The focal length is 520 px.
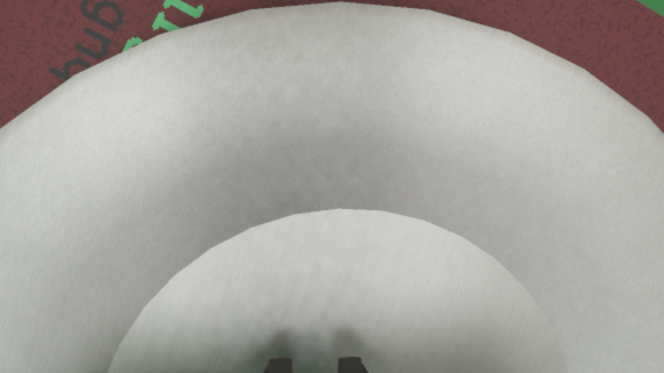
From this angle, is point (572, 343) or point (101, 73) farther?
point (572, 343)

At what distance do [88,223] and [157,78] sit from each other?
4.1 centimetres

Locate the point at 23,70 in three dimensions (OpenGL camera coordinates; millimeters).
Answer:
(-81, 31, -139)

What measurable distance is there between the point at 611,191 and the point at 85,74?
13.5cm

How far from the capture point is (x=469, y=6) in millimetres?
147

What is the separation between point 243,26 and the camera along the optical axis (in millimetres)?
122

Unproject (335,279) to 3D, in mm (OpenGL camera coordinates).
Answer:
(1, -26, -147)

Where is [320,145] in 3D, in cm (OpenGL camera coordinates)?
(-0.3, 1.1, -13.7)

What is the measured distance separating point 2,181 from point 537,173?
0.133 m

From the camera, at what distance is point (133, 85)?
12.2 cm

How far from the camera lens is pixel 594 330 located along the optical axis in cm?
15.2

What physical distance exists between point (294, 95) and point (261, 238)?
0.041 m

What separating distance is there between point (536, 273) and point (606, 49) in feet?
0.226

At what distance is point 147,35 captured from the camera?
14.1 cm

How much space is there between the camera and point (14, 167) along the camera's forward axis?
0.122 m

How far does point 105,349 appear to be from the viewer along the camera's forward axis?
0.143 metres

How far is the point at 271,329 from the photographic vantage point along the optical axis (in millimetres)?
147

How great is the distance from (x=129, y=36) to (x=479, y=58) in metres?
0.092

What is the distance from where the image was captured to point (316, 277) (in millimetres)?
147
